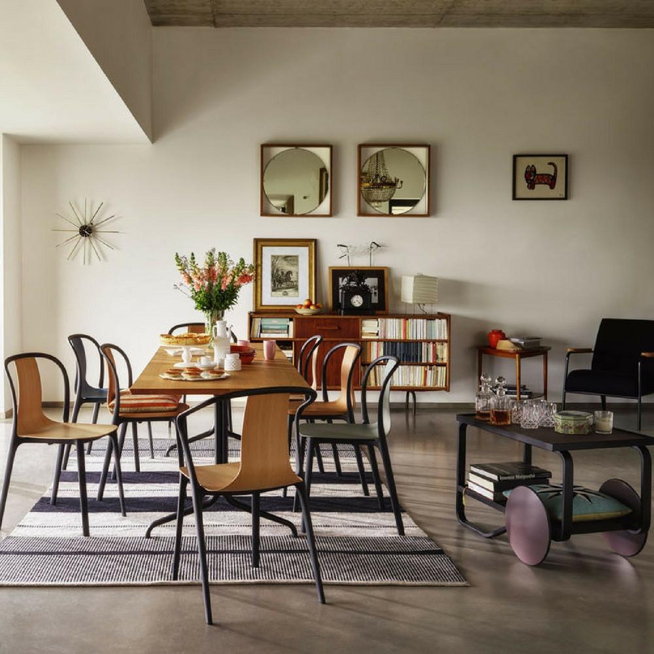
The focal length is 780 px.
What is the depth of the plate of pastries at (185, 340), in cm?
473.8
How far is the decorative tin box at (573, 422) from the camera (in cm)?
344.3
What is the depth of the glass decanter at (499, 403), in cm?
366.4
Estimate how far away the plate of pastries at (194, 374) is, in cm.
375.8
